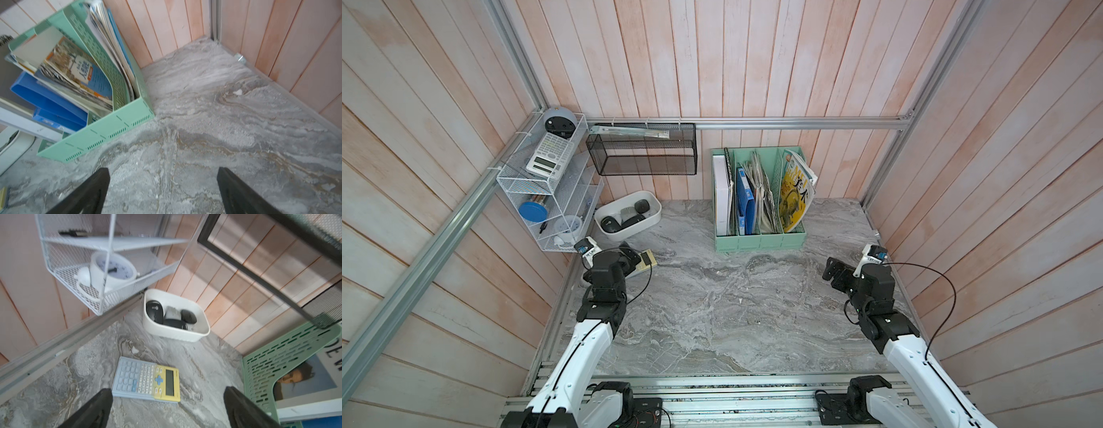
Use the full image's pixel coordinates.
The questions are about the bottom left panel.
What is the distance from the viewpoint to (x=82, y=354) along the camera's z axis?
0.913 ft

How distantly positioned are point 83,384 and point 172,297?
366mm

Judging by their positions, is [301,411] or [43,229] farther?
[301,411]

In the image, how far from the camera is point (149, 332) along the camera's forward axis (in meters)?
0.385

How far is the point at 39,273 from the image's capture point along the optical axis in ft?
0.694

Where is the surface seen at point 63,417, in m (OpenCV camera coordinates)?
(-0.182, 0.153, 0.208)

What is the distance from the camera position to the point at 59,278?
21.0 centimetres

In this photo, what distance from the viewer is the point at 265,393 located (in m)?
0.344

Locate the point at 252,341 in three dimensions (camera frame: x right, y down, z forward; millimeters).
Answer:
(341, 69, 486)

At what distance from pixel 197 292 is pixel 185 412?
38.7 cm

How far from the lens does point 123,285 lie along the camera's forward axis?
8.25 inches

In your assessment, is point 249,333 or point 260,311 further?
point 249,333

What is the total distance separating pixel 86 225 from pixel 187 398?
0.418 metres

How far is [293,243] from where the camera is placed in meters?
0.317

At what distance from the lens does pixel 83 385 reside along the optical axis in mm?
244

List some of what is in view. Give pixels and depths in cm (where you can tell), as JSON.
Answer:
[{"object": "black mouse", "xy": [154, 311], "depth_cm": 37.9}, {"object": "white wire shelf", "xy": [110, 295]}, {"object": "white storage box", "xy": [172, 334], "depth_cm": 38.8}]

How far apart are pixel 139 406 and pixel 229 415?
22.4cm

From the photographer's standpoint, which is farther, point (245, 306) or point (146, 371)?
point (245, 306)
